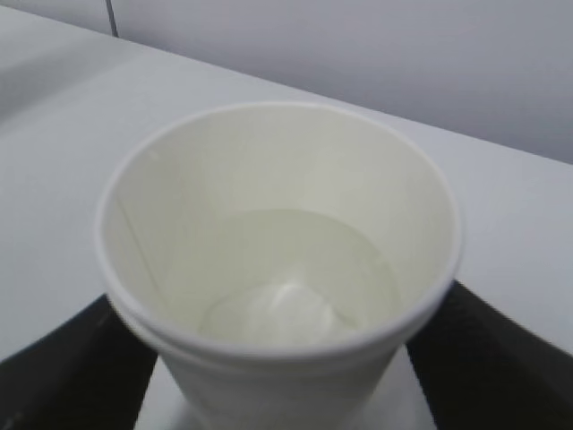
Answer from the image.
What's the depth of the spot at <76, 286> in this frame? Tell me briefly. Around 167 millimeters.
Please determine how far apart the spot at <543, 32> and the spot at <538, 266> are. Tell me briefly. 139 millimeters
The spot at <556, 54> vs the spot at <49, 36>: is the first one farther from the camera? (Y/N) N
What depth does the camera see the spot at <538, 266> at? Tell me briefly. Looks like 175 millimeters.
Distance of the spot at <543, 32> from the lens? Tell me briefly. Looks like 239 millimeters.
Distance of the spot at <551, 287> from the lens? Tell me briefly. Somewhere near 167 millimeters.
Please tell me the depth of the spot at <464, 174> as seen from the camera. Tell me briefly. Maybe 222 millimeters.
